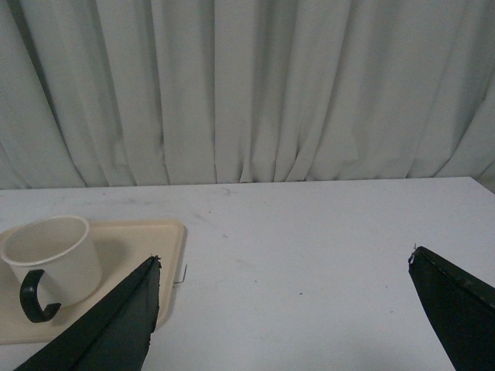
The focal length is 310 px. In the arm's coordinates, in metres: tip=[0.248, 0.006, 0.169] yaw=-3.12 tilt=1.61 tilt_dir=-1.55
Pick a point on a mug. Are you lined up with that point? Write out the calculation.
Mug: pixel (53, 259)
Going straight down, the gripper lands: below the picture
Error right in the picture ≈ -0.229 m
Error up in the picture ≈ 0.190 m
Picture right, in the arm's axes = (cos(yaw), sin(yaw)) = (cos(-3.12), sin(-3.12)) = (-1.000, -0.022)
Picture up, in the arm's axes = (-sin(yaw), cos(yaw)) = (0.022, -1.000)
Move = error right × picture right + error up × picture up = -0.229 × (-1.000, -0.022) + 0.190 × (0.022, -1.000) = (0.233, -0.185) m
Goal = tip + move = (0.248, 0.006) + (0.233, -0.185) = (0.481, -0.179) m
Length of the move = √(0.233² + (-0.185)²) = 0.298 m
Lined up (within 0.02 m)? 0.298 ≥ 0.02, so no
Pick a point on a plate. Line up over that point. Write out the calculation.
Plate: pixel (166, 236)
Going straight down, the gripper lands: below the picture
Error right in the picture ≈ -0.148 m
Error up in the picture ≈ 0.344 m
Picture right, in the arm's axes = (cos(yaw), sin(yaw)) = (cos(-3.12), sin(-3.12)) = (-1.000, -0.022)
Picture up, in the arm's axes = (-sin(yaw), cos(yaw)) = (0.022, -1.000)
Move = error right × picture right + error up × picture up = -0.148 × (-1.000, -0.022) + 0.344 × (0.022, -1.000) = (0.156, -0.341) m
Goal = tip + move = (0.248, 0.006) + (0.156, -0.341) = (0.404, -0.335) m
Length of the move = √(0.156² + (-0.341)²) = 0.375 m
Lined up to begin with (within 0.02 m)? 0.375 ≥ 0.02, so no
